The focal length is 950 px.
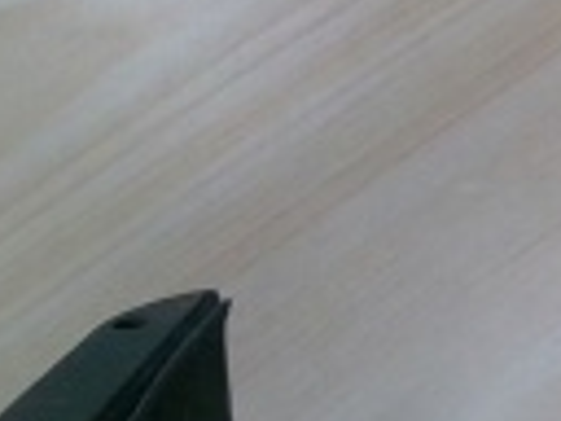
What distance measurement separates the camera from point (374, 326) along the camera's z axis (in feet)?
0.441

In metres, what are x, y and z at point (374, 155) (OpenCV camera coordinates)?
(0.015, -0.009, 0.151)

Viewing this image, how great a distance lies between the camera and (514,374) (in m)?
0.127

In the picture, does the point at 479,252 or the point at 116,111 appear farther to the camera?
the point at 116,111

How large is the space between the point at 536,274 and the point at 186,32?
7.5 centimetres

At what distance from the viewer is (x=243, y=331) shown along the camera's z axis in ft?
0.452

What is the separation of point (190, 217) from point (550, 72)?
0.063m

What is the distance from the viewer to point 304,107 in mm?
159

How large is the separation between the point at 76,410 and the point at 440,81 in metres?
0.101

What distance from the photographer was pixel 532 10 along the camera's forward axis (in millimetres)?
164

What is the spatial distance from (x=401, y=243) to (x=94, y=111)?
0.185 feet

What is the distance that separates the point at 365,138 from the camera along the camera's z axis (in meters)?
0.154

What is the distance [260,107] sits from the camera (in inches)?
6.32

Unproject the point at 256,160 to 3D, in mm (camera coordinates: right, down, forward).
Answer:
(-3, -8, 154)

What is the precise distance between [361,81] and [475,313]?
0.156 ft

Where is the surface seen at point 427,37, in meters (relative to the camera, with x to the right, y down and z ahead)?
(0.025, -0.030, 0.164)

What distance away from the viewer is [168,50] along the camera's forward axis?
170 mm

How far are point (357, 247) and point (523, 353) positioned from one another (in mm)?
30

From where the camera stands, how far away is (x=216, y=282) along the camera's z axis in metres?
0.143
